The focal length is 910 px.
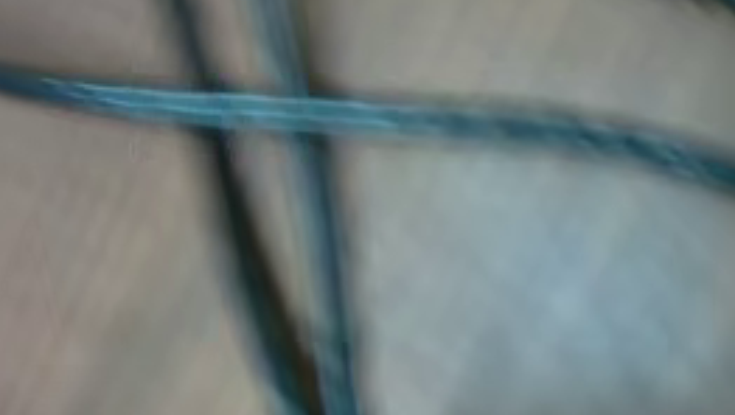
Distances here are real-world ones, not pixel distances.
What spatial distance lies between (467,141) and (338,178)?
0.022 metres

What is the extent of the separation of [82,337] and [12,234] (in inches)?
0.90

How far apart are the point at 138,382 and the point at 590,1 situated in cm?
9.6

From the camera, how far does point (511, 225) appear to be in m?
0.137

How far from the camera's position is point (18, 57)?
177mm

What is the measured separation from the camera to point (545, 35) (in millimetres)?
137

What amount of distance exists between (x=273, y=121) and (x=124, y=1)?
35 millimetres

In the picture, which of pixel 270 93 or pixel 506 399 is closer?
pixel 506 399

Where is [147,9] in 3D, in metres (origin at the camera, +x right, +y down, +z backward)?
(-0.035, -0.032, -0.166)

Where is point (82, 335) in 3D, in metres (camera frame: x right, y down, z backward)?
(-0.047, 0.022, -0.167)

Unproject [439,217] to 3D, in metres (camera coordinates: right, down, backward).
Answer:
(0.011, 0.002, -0.142)

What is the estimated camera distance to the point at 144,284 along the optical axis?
16.3 centimetres

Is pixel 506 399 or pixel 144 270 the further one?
pixel 144 270

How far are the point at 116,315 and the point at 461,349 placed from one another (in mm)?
61

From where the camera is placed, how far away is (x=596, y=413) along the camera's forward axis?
129 millimetres

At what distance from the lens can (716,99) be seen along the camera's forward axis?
12.5 cm

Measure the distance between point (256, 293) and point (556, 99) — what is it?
0.058 metres

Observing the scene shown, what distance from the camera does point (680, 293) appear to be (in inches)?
4.93

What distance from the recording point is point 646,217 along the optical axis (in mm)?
128

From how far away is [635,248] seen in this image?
5.05 inches
